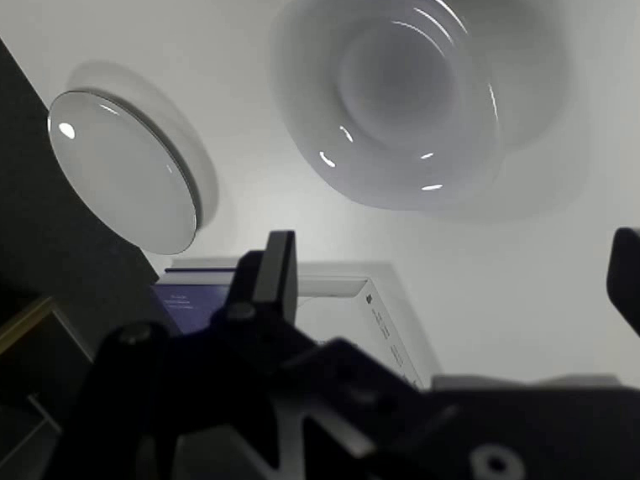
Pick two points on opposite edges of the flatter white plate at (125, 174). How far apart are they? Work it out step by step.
True size ≈ 25.5 cm
Edge pixels: (53, 102), (192, 241)
Size in the image = √((192 - 53)² + (241 - 102)²) = 197 px
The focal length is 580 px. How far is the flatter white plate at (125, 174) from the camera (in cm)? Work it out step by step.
Distance = focal length · true size / size in the image = 580 · 25.5 / 197 = 75.1 cm
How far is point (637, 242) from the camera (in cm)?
15.0
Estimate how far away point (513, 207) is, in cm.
52.0
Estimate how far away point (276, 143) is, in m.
0.626
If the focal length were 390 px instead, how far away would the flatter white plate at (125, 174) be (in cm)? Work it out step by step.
Distance = focal length · true size / size in the image = 390 · 25.5 / 197 = 50.5 cm
